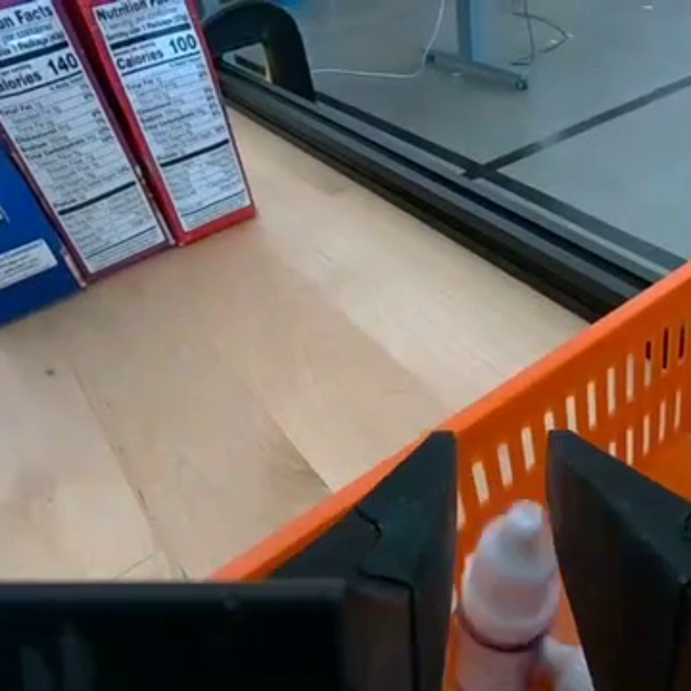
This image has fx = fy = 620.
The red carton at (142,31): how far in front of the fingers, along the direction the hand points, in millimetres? About 174mm.
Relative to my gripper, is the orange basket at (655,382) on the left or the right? Right.
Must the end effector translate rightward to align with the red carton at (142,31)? No.
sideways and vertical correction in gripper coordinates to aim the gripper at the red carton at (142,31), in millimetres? 127mm to the left, then 88mm up.
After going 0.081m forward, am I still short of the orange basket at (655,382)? No.
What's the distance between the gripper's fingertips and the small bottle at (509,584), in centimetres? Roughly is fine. About 2cm.
